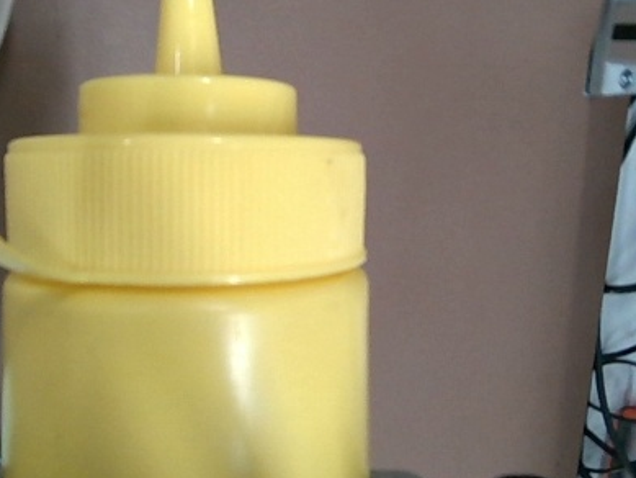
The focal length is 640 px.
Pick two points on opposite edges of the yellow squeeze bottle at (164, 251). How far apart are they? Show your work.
Actual size ~ 5.0 cm
Endpoints: (22, 251), (363, 251)
Size in the image = 363 - 22 = 341 px
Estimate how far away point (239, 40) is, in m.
0.315
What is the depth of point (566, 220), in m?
0.434
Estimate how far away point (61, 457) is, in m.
0.084
